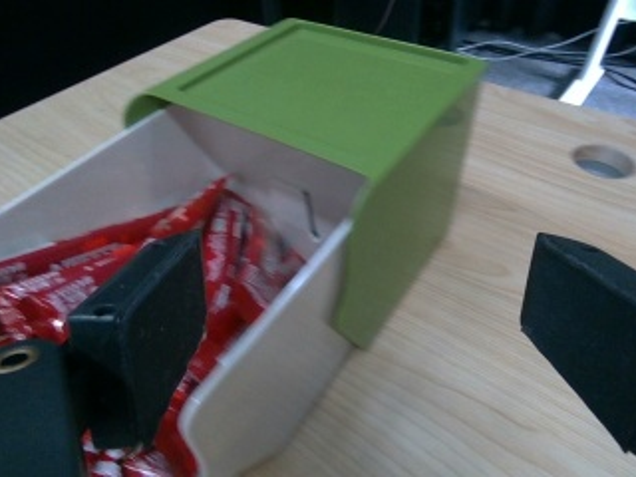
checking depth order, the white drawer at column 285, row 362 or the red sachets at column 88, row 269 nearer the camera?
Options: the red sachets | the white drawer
the white drawer
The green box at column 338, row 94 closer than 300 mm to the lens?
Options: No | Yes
Yes
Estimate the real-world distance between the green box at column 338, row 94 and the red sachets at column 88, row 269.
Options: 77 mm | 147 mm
147 mm
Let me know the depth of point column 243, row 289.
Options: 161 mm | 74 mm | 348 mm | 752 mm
161 mm
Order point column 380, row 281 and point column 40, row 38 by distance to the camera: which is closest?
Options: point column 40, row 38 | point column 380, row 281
point column 380, row 281
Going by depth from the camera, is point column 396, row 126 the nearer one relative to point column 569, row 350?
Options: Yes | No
No
